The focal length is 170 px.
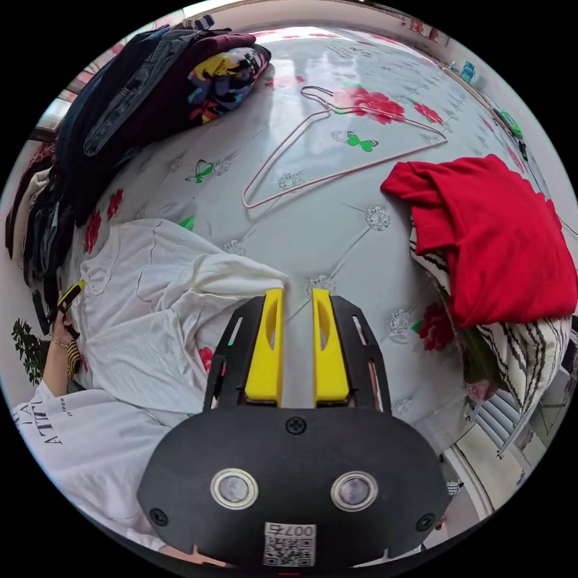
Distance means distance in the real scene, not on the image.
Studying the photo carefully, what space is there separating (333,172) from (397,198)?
7.8 centimetres

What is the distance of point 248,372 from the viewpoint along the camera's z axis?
2.62 inches

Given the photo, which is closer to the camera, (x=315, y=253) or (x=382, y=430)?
(x=382, y=430)

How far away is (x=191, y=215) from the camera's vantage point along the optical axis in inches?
7.07

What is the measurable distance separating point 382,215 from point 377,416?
183 millimetres

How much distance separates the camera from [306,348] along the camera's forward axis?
0.174 metres

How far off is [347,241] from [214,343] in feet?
0.628

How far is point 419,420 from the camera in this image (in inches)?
6.49

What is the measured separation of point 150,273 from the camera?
7.46 inches

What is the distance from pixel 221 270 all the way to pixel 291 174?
132 mm

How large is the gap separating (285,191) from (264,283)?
0.341ft

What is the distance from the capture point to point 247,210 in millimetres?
171

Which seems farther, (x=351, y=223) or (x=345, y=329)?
(x=351, y=223)

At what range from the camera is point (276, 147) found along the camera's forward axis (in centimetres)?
16.2

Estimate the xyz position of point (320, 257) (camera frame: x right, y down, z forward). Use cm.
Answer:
(3.1, -3.8, 16.7)

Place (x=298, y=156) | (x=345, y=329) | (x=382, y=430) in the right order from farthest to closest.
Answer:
1. (x=298, y=156)
2. (x=345, y=329)
3. (x=382, y=430)

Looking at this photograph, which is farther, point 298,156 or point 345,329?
point 298,156

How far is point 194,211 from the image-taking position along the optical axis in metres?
0.179

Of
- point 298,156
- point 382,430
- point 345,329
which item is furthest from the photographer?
point 298,156

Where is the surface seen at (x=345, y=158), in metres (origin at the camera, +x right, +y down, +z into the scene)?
(0.066, -0.160, 0.154)

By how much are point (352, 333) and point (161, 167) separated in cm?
35.3

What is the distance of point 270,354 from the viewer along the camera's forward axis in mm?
74

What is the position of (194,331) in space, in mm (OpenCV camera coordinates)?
(-116, 44, 186)
